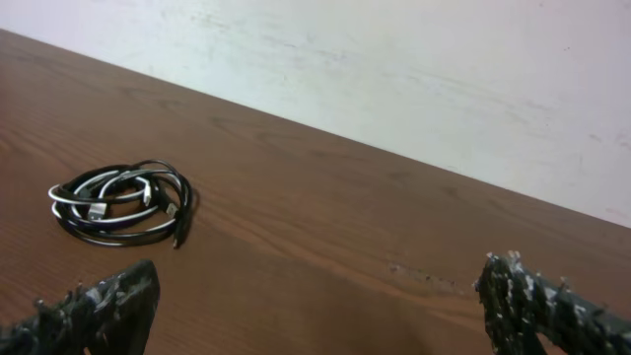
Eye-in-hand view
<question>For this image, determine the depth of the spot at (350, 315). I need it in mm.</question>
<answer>289 mm</answer>
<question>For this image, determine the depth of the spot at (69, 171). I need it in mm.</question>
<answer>377 mm</answer>
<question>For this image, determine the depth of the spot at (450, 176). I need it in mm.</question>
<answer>569 mm</answer>
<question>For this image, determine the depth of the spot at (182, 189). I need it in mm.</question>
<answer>367 mm</answer>
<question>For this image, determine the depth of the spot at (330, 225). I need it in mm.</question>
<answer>390 mm</answer>
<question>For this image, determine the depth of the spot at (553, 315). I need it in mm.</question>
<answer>64 mm</answer>
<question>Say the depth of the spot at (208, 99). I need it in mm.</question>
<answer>647 mm</answer>
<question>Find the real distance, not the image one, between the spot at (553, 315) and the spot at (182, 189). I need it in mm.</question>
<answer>362 mm</answer>
